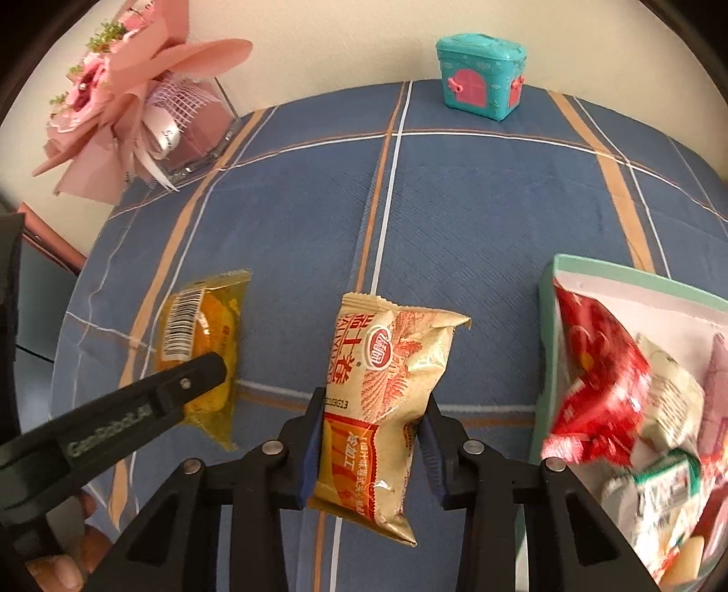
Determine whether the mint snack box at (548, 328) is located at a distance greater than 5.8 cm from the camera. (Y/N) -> Y.
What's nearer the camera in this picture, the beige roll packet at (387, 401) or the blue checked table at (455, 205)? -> The beige roll packet, by the look of it.
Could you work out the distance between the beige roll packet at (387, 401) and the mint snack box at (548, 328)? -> Best guess: 9.0 cm.
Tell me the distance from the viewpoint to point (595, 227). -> 14.5 cm or so.
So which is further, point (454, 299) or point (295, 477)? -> point (454, 299)
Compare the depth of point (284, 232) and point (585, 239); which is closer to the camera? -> Point (585, 239).
